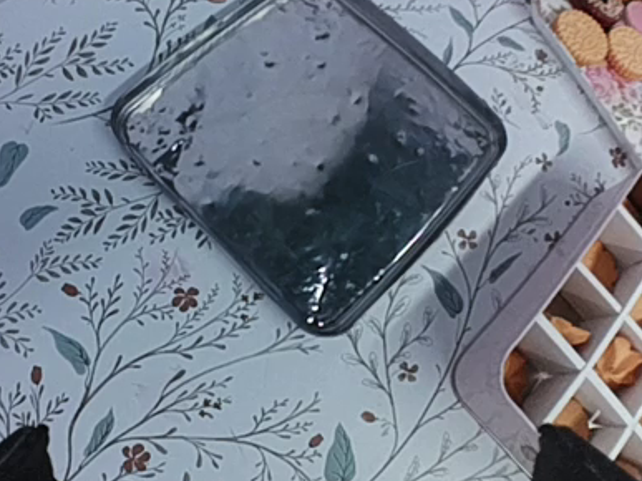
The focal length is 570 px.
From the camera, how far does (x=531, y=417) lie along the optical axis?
27.8 centimetres

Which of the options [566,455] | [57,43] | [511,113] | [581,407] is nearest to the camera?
[566,455]

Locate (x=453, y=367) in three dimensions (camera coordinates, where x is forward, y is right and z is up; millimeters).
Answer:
(311, 75, -73)

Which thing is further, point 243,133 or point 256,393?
point 243,133

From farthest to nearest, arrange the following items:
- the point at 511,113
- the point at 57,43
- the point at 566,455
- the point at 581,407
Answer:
the point at 511,113
the point at 57,43
the point at 581,407
the point at 566,455

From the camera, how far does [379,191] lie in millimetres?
328

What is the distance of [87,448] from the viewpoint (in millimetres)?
267

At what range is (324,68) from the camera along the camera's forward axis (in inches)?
13.49

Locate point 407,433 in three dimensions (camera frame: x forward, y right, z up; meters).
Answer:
(0.298, 0.048, -0.107)

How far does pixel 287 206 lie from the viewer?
1.038ft

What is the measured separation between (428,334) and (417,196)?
0.081 meters

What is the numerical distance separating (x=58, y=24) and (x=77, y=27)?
1.4cm

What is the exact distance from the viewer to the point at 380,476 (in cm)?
28.9

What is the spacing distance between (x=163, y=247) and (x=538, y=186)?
0.237 m

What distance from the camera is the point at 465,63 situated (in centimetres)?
36.7

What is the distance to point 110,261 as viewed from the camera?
0.963ft

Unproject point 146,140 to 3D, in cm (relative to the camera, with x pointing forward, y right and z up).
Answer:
(31.2, -10.1, 5.7)

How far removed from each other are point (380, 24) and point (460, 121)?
0.085 metres

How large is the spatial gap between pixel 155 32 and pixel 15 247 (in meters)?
0.161

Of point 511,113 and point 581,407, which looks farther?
point 511,113

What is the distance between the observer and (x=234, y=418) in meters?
0.285

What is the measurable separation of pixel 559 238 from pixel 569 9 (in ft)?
0.636

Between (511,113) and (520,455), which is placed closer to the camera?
(520,455)
